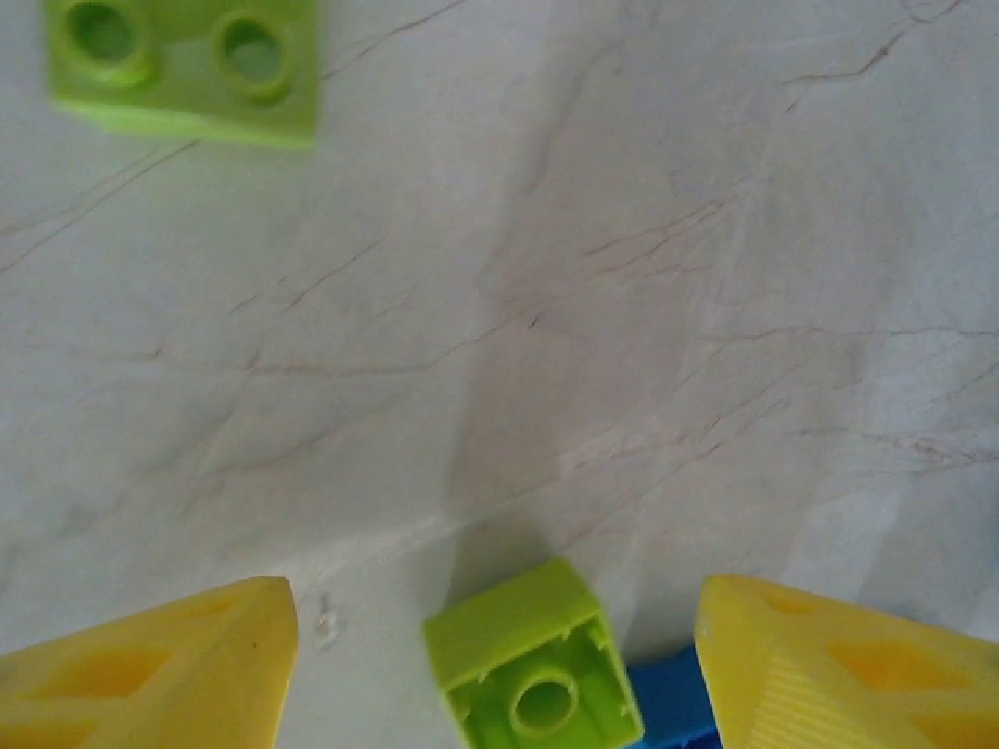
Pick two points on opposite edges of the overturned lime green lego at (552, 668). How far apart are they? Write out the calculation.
Real span ≈ 3.1 cm
Edge pixels: (451, 714), (614, 641)
Apparent span = √((614 − 451)² + (714 − 641)²) = 179 px
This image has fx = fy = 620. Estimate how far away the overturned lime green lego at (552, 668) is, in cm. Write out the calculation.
Distance from the camera = focal length × real span ÷ apparent span = 620 × 3.1 ÷ 179 = 10.7 cm
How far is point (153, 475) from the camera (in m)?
0.104
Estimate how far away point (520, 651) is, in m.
0.104
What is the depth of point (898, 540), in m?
0.155
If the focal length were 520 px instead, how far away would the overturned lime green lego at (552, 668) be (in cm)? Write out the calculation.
Distance from the camera = focal length × real span ÷ apparent span = 520 × 3.1 ÷ 179 = 9.0 cm
